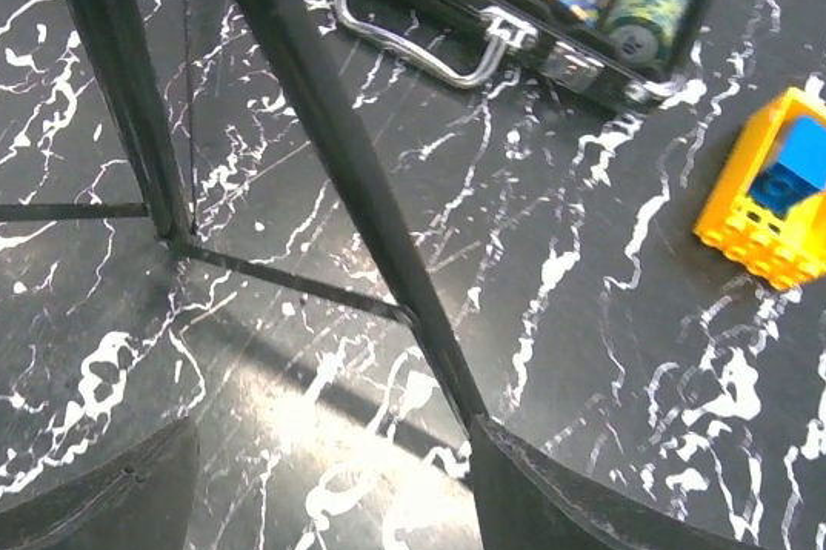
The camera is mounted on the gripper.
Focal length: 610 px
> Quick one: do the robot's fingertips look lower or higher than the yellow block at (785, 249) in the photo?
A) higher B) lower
B) lower
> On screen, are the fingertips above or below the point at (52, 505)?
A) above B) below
A) above
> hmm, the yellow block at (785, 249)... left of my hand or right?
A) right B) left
A) right
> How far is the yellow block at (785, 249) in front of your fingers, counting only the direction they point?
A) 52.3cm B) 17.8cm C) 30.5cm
B) 17.8cm
